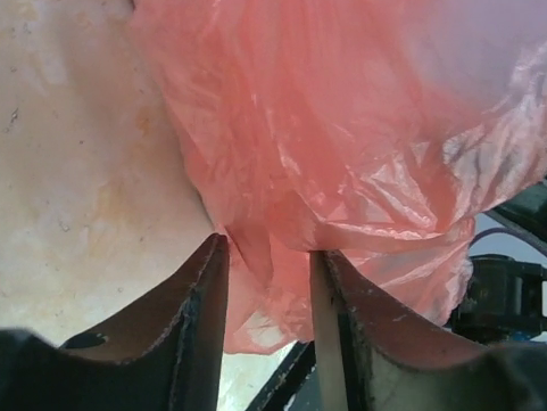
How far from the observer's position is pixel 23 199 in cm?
20.7

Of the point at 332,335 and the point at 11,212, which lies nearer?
the point at 332,335

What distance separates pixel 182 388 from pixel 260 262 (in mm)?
80

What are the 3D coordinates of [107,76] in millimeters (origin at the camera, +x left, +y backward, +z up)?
(83, -242, 64)

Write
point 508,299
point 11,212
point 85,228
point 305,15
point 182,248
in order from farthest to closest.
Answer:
point 508,299 → point 182,248 → point 85,228 → point 11,212 → point 305,15

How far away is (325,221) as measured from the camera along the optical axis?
13.6 cm

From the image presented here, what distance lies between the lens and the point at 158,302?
0.095 meters

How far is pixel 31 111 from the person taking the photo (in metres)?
0.210

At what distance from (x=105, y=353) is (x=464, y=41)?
0.122 metres

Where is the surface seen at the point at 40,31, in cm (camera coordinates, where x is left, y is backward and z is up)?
(10.3, -21.2, 7.7)

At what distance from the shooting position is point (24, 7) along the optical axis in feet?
0.674

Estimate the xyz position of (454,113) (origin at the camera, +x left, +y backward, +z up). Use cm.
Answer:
(-5.0, -13.6, 2.6)

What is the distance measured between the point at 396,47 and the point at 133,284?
18.5 cm

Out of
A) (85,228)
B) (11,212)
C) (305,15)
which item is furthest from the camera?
(85,228)

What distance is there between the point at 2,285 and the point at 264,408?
22.4 centimetres

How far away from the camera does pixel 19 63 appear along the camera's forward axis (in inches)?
8.06

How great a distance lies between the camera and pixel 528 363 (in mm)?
33

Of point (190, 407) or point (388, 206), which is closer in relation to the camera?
point (190, 407)

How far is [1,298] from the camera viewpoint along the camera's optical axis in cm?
20.0

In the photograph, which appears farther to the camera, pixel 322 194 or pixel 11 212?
pixel 11 212

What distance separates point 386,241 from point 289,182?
0.032m

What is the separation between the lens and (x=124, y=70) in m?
0.251

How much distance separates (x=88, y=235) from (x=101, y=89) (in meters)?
0.072
